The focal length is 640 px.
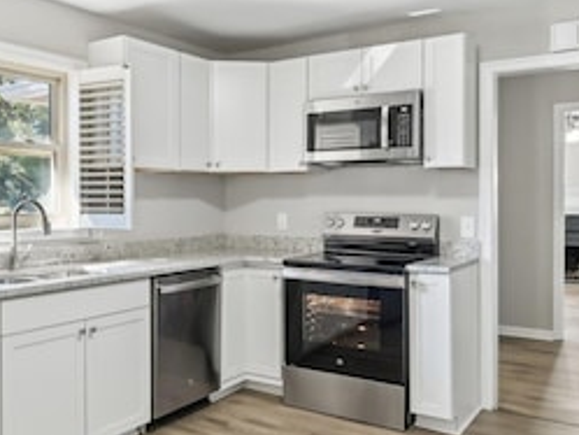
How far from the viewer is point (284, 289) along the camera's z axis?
4059 mm

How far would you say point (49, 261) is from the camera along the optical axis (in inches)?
142

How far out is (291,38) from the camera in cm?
482

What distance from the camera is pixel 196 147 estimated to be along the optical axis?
440cm

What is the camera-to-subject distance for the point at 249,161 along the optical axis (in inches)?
178

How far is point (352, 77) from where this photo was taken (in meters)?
4.25

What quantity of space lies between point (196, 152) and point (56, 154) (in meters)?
0.98

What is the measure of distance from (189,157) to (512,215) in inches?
138

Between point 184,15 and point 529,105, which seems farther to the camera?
point 529,105

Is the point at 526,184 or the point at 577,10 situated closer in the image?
the point at 577,10

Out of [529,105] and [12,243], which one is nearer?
[12,243]

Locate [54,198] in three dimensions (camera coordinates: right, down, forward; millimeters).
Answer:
(-1470, -117, 3809)

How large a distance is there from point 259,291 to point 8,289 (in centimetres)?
191

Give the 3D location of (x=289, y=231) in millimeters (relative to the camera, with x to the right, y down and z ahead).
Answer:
(-26, 102, 4853)

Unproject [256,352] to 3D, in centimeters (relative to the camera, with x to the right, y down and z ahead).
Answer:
(-24, 89, 425)

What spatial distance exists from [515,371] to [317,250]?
1841mm

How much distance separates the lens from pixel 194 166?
14.3 feet

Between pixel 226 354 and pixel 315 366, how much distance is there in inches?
22.9

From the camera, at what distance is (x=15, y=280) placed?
3102mm

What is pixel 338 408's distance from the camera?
390 cm

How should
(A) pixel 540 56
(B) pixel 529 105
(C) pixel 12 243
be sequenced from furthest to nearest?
(B) pixel 529 105 > (A) pixel 540 56 > (C) pixel 12 243

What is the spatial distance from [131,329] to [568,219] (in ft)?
26.4

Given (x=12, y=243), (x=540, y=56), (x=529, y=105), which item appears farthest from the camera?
(x=529, y=105)
